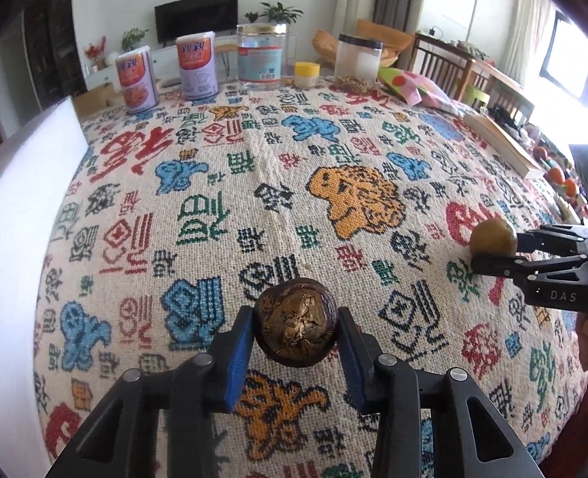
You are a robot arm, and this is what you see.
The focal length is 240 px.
[request] Checking: how far is the surface at (144, 353) from my camera right now?
[reply] 0.124 m
[request] Under 1 m from the camera, the surface at (300, 56)?
[reply] nope
[request] What is the Euclidean distance between the surface at (144, 353) and the surface at (133, 376)?
[reply] 0.082 m
[request] How much farther off is the surface at (280, 420) than the surface at (133, 376)?
[reply] 0.051 m
[request] What's the depth of the surface at (89, 247) in this frame?
[reply] 0.166 m
[request] How far is the surface at (375, 137) beyond the surface at (254, 192) as seen from the camera?
[reply] 0.083 m
[request] Can you measure the surface at (89, 247) to the surface at (280, 420)?
[reply] 0.211 m
